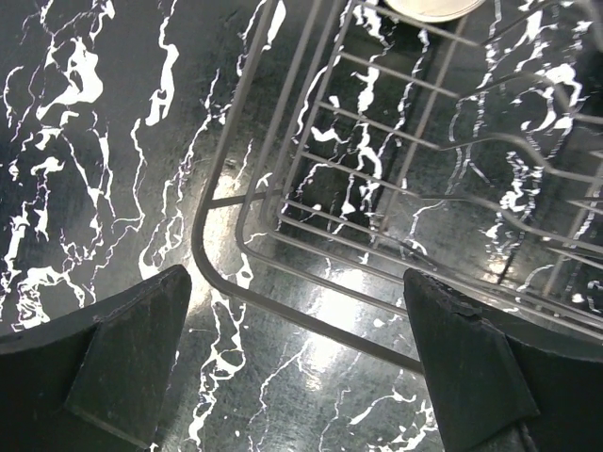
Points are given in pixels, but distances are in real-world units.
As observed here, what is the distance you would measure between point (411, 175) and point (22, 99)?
0.260 m

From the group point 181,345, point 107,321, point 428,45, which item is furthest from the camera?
point 181,345

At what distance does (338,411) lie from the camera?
0.264m

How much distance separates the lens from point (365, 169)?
0.785 ft

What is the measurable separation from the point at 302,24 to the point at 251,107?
0.060 metres

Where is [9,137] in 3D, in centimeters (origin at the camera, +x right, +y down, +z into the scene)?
(-19.6, -6.1, 24.2)

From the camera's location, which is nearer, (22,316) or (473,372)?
(473,372)

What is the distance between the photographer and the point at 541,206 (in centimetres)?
23.9

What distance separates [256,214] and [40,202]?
0.148 m

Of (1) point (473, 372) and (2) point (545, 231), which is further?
(2) point (545, 231)

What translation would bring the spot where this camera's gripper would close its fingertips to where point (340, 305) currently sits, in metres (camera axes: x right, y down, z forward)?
(0.028, 0.033, 0.103)

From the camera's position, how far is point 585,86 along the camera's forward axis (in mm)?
228

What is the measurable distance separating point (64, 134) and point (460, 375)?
267 millimetres

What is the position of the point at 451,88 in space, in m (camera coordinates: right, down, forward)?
(0.094, -0.090, 0.231)

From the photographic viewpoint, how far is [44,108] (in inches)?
9.42

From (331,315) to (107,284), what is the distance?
157 millimetres

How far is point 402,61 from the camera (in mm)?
229

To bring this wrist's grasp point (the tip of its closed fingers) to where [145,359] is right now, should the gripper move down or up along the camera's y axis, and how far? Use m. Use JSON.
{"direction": "down", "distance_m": 0.019}

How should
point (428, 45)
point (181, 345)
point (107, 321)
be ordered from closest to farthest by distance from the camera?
point (107, 321), point (428, 45), point (181, 345)

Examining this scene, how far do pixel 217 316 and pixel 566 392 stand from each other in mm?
225

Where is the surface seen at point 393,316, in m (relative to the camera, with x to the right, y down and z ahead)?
(0.062, 0.060, 0.253)

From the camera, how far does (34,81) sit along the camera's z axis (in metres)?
0.237

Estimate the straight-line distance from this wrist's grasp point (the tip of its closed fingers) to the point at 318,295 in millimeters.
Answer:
107

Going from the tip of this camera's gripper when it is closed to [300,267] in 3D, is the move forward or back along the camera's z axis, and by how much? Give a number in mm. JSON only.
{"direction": "forward", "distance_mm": 100}

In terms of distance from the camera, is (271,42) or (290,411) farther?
(290,411)

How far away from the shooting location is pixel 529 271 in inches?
9.67

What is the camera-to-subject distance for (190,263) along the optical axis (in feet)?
0.823
